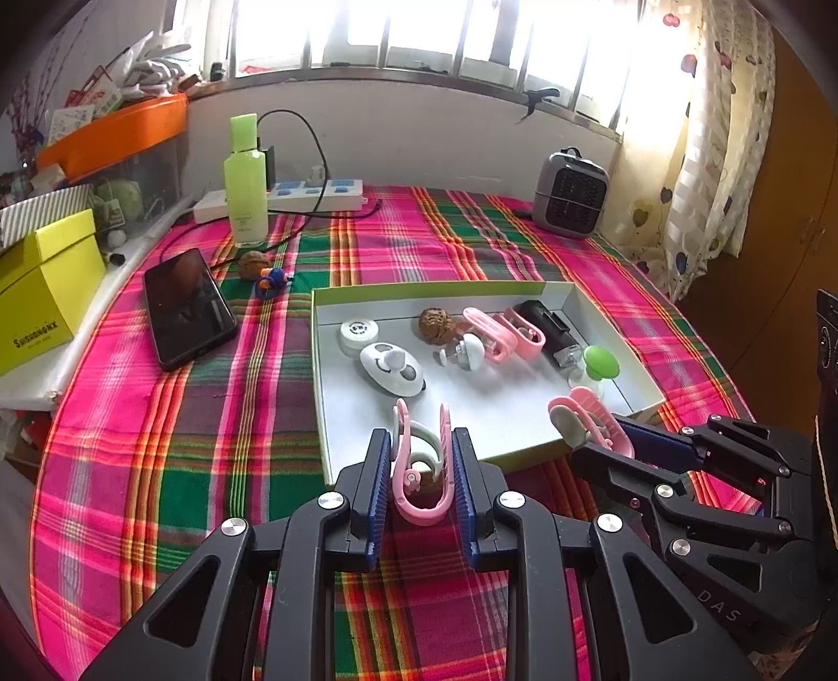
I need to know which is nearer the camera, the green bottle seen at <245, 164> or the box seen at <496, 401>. The box, by the look of it.
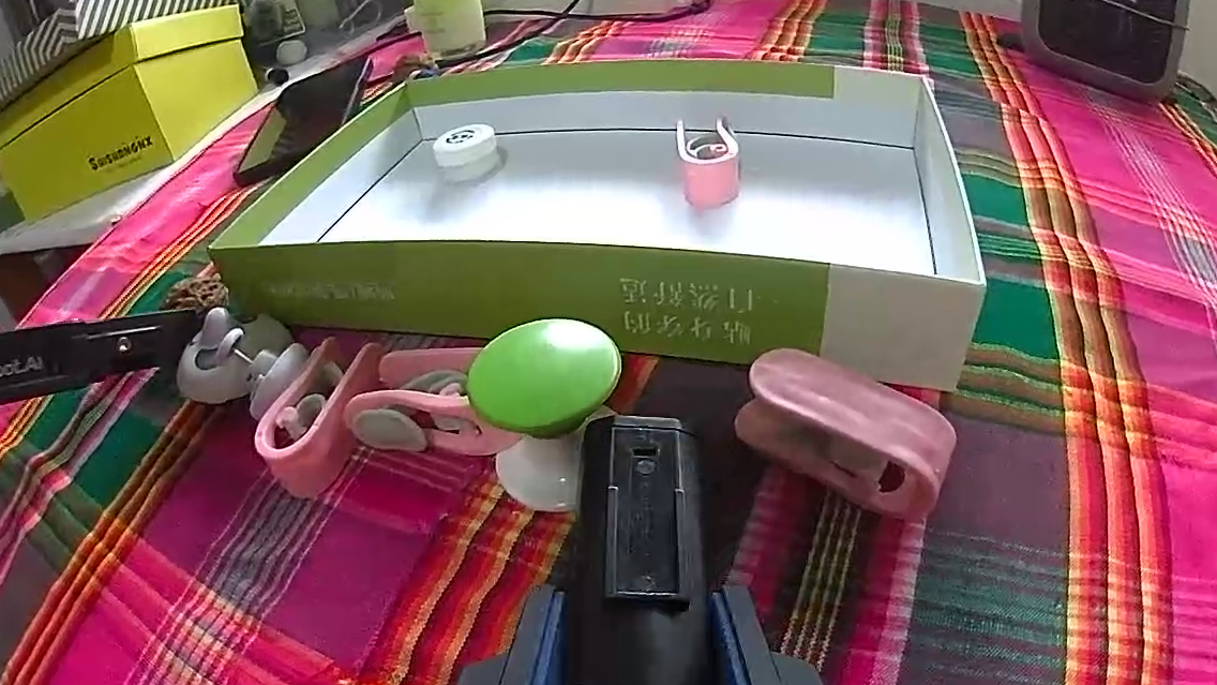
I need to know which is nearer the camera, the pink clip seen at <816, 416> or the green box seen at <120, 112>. The pink clip, by the look of it.
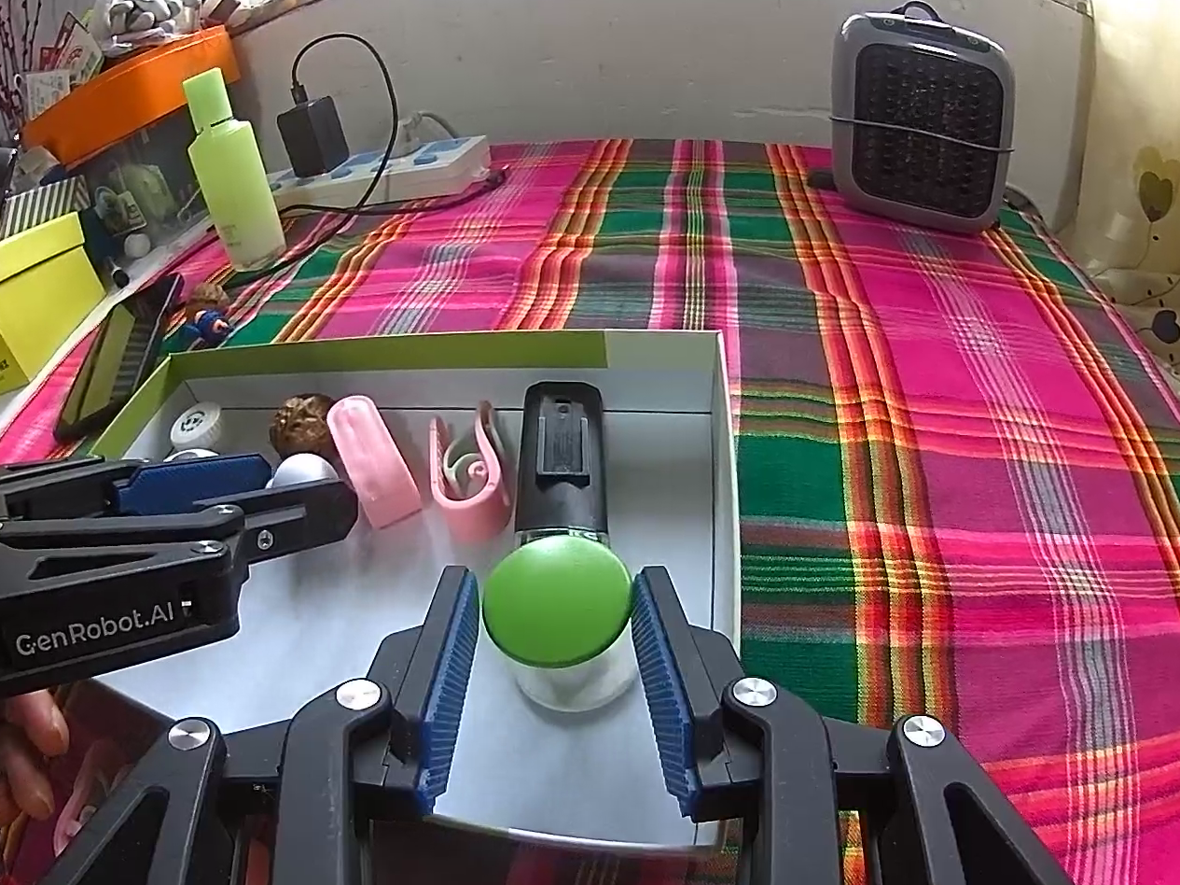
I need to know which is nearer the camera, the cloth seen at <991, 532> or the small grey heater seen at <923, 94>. The cloth, by the look of it.
